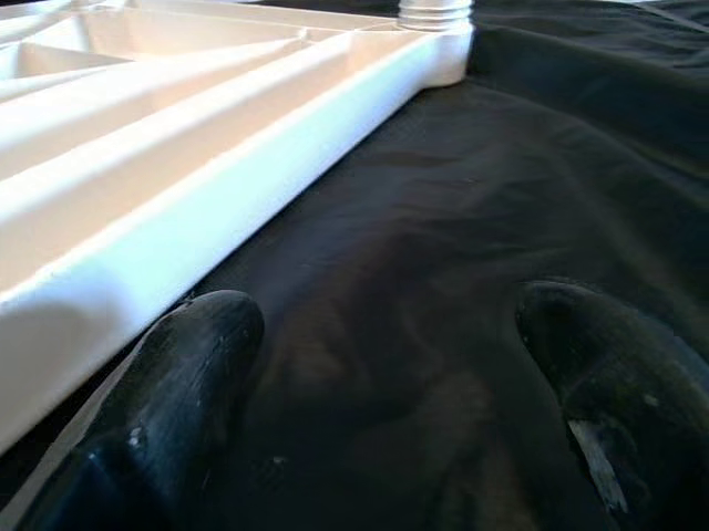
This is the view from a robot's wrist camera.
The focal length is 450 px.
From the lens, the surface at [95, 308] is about 10 cm away.
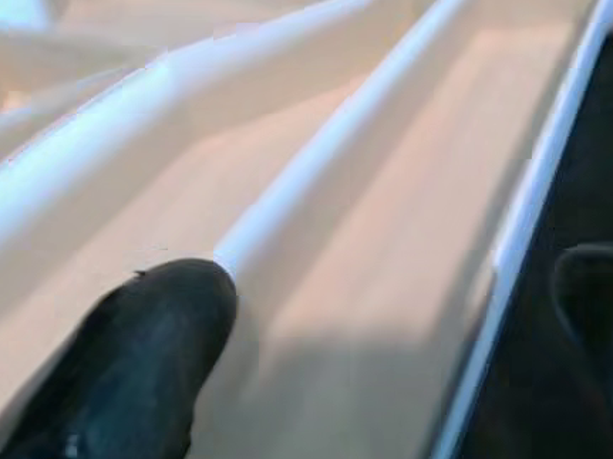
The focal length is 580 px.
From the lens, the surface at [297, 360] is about 12 cm away.
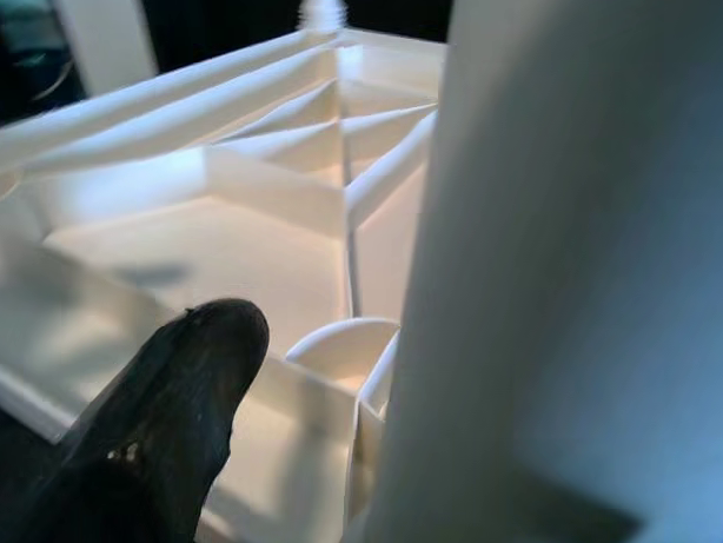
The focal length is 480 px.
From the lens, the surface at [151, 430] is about 6 cm away.
